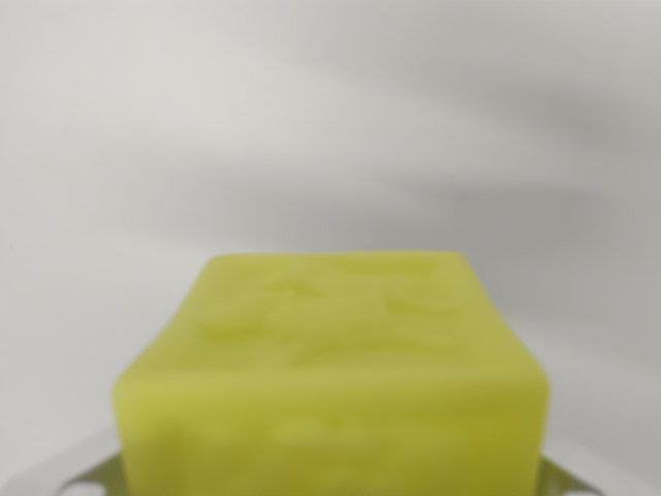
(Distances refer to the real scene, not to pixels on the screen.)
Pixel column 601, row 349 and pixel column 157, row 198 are 213 millimeters apart.
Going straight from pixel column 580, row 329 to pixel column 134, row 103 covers 220 millimeters.
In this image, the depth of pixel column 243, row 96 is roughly 218 millimeters.
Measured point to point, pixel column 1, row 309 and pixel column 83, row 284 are 41 millimeters apart.
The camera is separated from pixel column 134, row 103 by 219 millimeters.
